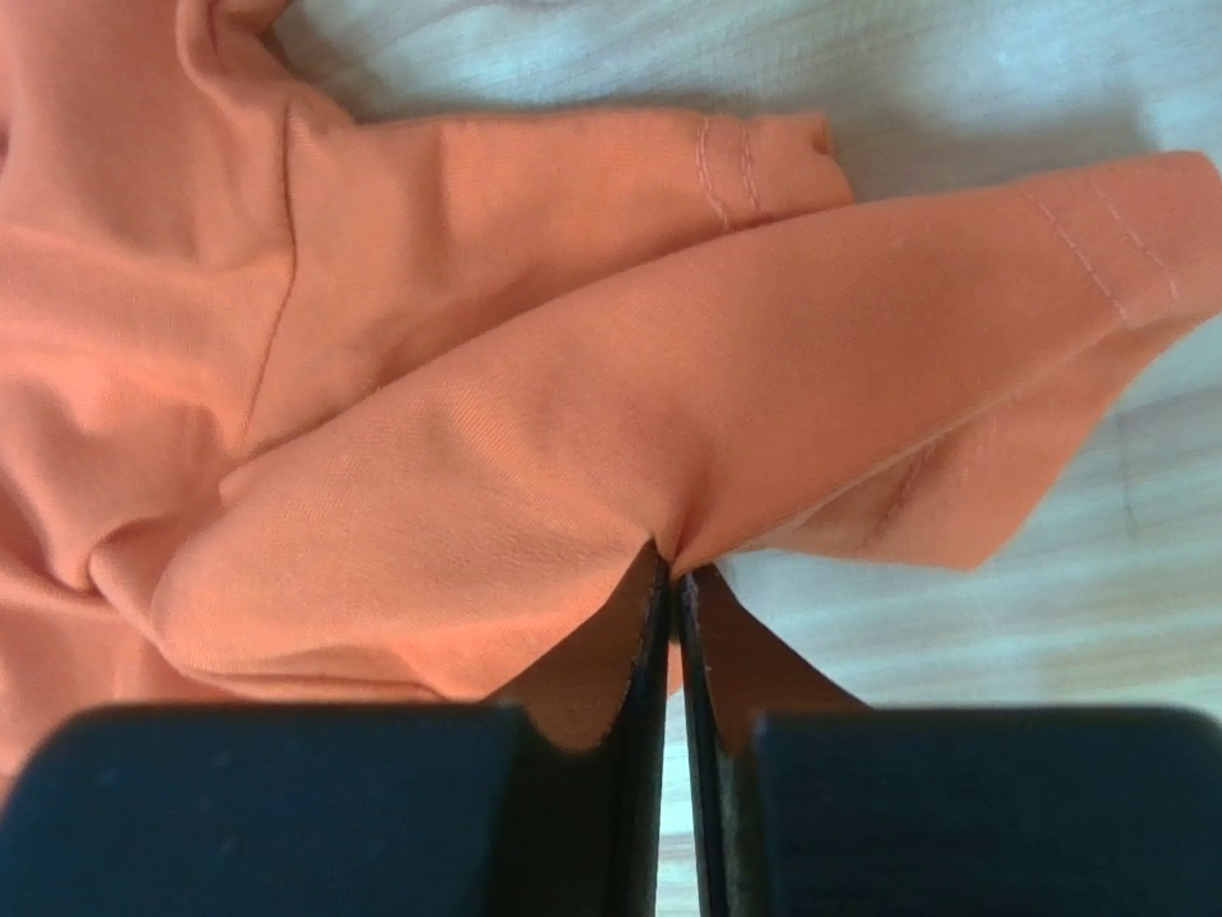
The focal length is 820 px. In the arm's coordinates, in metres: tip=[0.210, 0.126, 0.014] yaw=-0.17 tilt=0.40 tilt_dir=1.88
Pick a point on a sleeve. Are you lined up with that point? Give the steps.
Sleeve: at (950, 287)
Spot straight below the gripper: (679, 549)
Gap right in the image: about 0.039 m
Gap up in the image: about 0.053 m
Image right, in the arm's axes = (cos(yaw), sin(yaw)) = (cos(-0.17), sin(-0.17)) = (0.986, -0.169)
Image up, in the arm's axes = (-sin(yaw), cos(yaw)) = (0.169, 0.986)
Move = gap right * image right + gap up * image up = 0.039 * (0.986, -0.169) + 0.053 * (0.169, 0.986) = (0.047, 0.046) m
Target = tip + move = (0.210, 0.126) + (0.047, 0.046) = (0.257, 0.172) m
Length of the move = sqrt(0.047^2 + 0.046^2) = 0.066 m
Lined up (within 0.02 m)? 0.066 >= 0.02, so no
